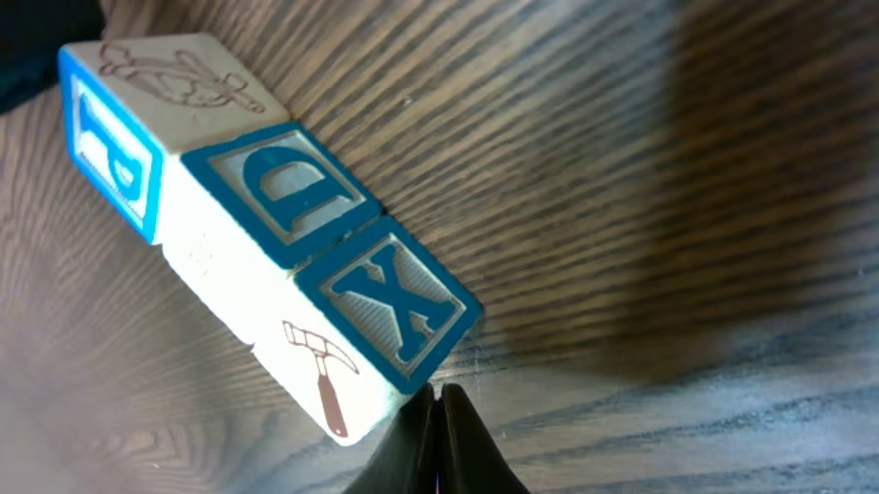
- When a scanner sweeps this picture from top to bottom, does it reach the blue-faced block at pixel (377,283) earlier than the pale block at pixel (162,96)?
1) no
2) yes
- 1
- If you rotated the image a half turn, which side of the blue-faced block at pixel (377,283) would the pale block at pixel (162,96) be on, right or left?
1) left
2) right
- 2
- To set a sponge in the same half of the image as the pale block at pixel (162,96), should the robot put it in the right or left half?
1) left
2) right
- 1
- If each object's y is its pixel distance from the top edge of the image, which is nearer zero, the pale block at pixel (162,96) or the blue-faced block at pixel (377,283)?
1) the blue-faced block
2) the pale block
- 2
